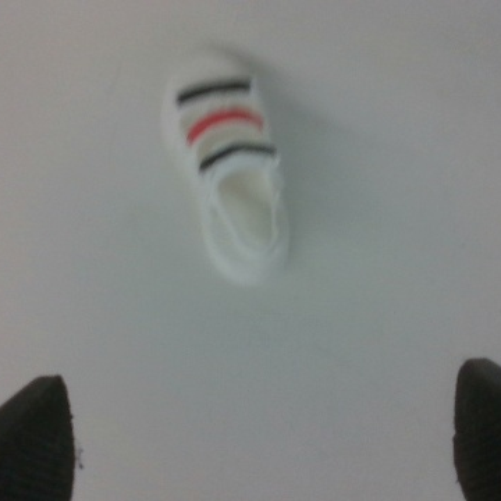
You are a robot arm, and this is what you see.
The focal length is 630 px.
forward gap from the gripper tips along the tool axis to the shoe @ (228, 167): 20.3 centimeters
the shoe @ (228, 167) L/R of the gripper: Left
